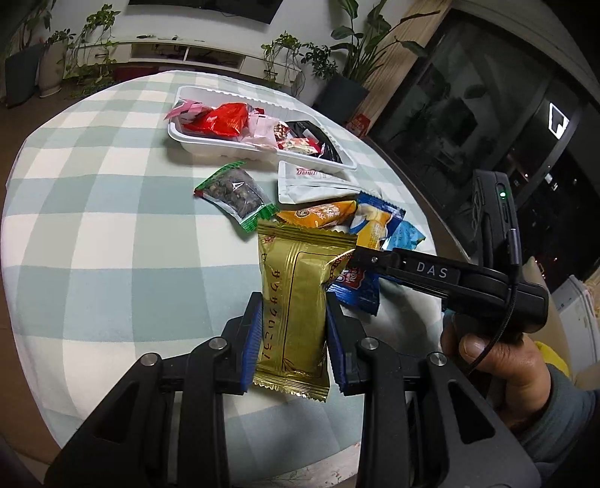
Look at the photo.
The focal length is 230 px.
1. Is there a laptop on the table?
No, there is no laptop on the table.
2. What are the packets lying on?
They are on a table covered with a checked cloth.
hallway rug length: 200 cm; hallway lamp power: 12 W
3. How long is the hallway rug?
The hallway rug is 200 cm long.
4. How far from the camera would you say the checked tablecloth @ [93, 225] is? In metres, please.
0.137 m
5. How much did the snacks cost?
I can't tell what they cost from the photo.
